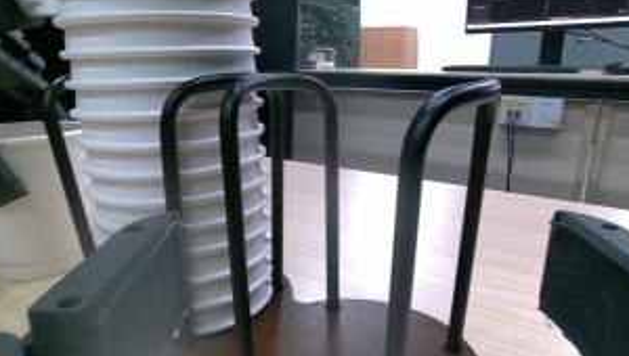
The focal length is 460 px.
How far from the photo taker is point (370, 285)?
0.919 feet

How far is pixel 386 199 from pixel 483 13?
1.513 meters

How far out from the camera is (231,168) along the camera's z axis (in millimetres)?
162

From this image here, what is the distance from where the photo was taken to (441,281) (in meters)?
0.285

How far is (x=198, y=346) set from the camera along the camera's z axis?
202 mm

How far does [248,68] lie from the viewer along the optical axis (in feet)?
0.678

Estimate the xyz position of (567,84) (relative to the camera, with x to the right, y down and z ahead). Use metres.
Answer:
(0.607, -0.223, 1.092)

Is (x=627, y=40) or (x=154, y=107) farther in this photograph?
(x=627, y=40)

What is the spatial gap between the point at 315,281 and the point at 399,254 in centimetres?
17.3

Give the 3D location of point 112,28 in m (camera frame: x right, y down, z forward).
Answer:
(-0.076, -0.056, 0.177)

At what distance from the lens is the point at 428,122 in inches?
4.54

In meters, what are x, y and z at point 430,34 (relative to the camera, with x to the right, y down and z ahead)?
(0.535, -0.657, 2.123)

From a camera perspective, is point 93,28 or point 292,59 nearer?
point 93,28

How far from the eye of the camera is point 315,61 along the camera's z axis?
79.19 inches

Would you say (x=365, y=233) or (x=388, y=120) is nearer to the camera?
(x=365, y=233)

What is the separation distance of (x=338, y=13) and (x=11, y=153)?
2.256m

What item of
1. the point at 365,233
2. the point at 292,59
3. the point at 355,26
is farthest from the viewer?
the point at 355,26

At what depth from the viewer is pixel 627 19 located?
4.764 feet

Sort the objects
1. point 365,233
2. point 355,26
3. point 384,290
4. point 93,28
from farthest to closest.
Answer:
1. point 355,26
2. point 365,233
3. point 384,290
4. point 93,28

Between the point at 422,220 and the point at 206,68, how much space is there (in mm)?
266

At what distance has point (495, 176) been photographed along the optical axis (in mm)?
1456

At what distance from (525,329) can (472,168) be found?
11.2 centimetres

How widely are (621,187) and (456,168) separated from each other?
0.473 m
